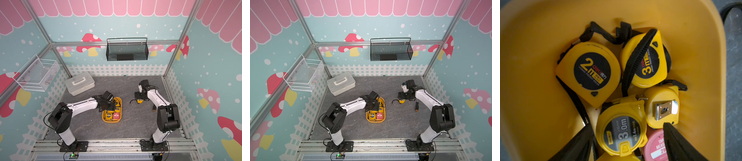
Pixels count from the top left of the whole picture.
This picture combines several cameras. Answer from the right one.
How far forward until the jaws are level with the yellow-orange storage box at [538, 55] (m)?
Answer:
~0.006 m
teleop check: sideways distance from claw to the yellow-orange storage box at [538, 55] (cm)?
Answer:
6.7 cm to the left
